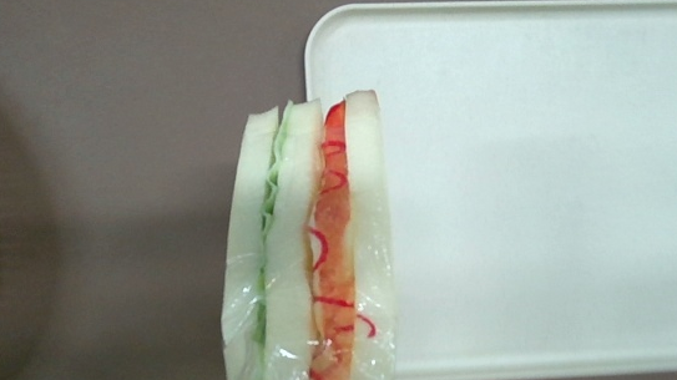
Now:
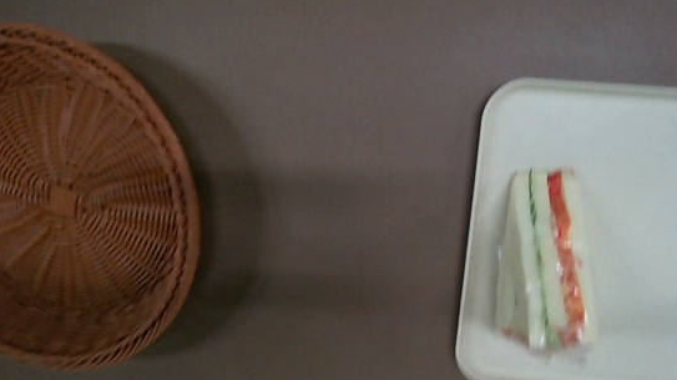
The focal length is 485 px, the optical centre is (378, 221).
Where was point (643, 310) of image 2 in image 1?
[527, 268]
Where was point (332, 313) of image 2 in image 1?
[164, 329]
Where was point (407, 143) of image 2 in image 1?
[221, 104]
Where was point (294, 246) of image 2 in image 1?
[101, 251]
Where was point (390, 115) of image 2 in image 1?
[195, 70]
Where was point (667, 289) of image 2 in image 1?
[549, 239]
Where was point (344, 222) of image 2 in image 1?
[160, 212]
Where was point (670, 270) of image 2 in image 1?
[548, 217]
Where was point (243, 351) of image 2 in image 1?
out of view
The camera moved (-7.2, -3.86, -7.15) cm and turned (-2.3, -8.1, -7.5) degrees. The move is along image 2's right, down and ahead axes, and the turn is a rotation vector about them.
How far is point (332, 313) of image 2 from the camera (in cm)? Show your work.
In image 1: (164, 329)
Lens distortion: small
Corrected for the turn = (164, 329) rotated by (2.3, 8.1, 7.5) degrees = (232, 281)
Disparity in x = 232 − 332 = -100 px
Pixels from centre = 232 − 378 = -146 px
Depth = (focal length × move right − pixels from centre × move ahead) ÷ disparity = (485 × (-7.2) − (-146) × (-7.15)) ÷ (-100) = (-3492 − 1043.9) ÷ (-100) = -4535.9 ÷ (-100) = 45.4 cm
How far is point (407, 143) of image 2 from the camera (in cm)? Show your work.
In image 1: (221, 104)
Lens distortion: small
Corrected for the turn = (221, 104) rotated by (2.3, 8.1, 7.5) degrees = (310, 73)
Disparity in x = 310 − 407 = -97 px
Pixels from centre = 310 − 378 = -68 px
Depth = (focal length × move right − pixels from centre × move ahead) ÷ disparity = (485 × (-7.2) − (-68) × (-7.15)) ÷ (-97) = (-3492 − 486.2) ÷ (-97) = -3978.2 ÷ (-97) = 41.0 cm
